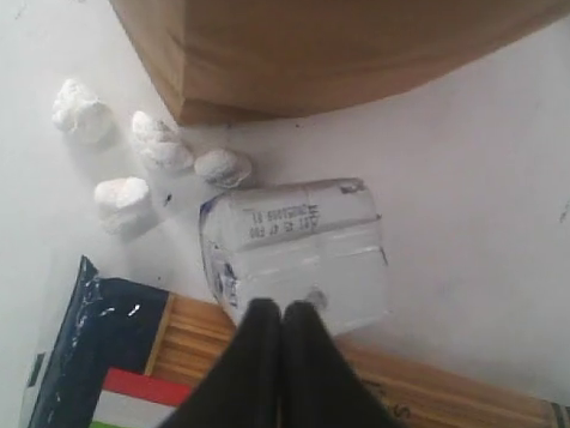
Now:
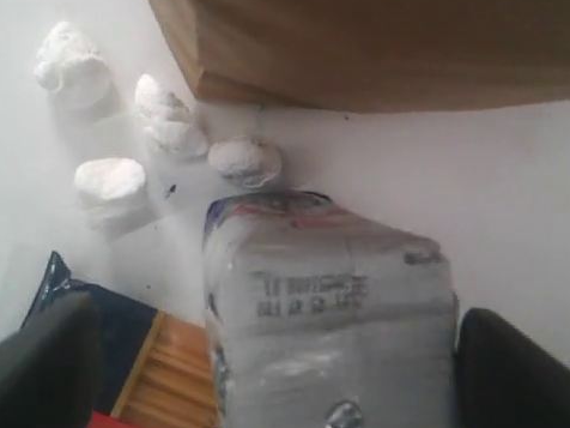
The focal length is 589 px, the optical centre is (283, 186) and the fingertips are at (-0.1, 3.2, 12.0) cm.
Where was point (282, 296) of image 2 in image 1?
[265, 223]
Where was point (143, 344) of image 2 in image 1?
[161, 317]
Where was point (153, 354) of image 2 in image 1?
[171, 323]
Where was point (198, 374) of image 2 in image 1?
[209, 335]
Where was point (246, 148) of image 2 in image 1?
[222, 155]
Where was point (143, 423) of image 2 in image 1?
[170, 378]
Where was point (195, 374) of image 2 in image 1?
[207, 335]
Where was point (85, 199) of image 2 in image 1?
[104, 210]
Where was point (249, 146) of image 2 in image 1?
[225, 154]
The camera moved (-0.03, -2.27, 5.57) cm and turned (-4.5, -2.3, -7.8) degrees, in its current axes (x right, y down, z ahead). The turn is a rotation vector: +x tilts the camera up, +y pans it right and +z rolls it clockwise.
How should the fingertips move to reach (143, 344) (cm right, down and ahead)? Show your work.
In image 1: (161, 317)
Lens distortion: small
With the camera's turn undone = (161, 317) rotated by (4.5, 2.3, 7.8) degrees = (174, 253)
Disparity in y = 253 − 344 = -91 px
Pixels from centre = 253 − 186 = 67 px
Depth = (focal length × move down − pixels from centre × move ahead) ÷ disparity = (589 × (-2.27) − 67 × 5.57) ÷ (-91) = (-1337.03 − 373.19) ÷ (-91) = -1710.22 ÷ (-91) = 18.8 cm
Right of the camera = (x − centre x) × depth ÷ focal length = (143 − 283) × 18.8 ÷ 589 = -4.5 cm
Down from the camera = (y − centre y) × depth ÷ focal length = (344 − 186) × 18.8 ÷ 589 = 5.0 cm
Offset = (right, down, depth) − fingertips = (-4.5, 5.0, 18.8) − (-0.1, 3.2, 12.0) = (-4.4, 1.8, 6.8) cm
Between the fingers? no
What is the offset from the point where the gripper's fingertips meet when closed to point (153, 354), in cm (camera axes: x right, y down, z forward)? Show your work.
In image 1: (171, 323)
Lens distortion: small
With the camera's turn undone = (171, 323) rotated by (4.5, 2.3, 7.8) degrees = (183, 260)
Disparity in y = 260 − 354 = -94 px
Pixels from centre = 260 − 186 = 74 px
Depth = (focal length × move down − pixels from centre × move ahead) ÷ disparity = (589 × (-2.27) − 74 × 5.57) ÷ (-94) = (-1337.03 − 412.18) ÷ (-94) = -1749.21 ÷ (-94) = 18.6 cm
Right of the camera = (x − centre x) × depth ÷ focal length = (153 − 283) × 18.6 ÷ 589 = -4.1 cm
Down from the camera = (y − centre y) × depth ÷ focal length = (354 − 186) × 18.6 ÷ 589 = 5.3 cm
Offset = (right, down, depth) − fingertips = (-4.1, 5.3, 18.6) − (-0.1, 3.2, 12.0) = (-4.0, 2.1, 6.6) cm
Between the fingers? no
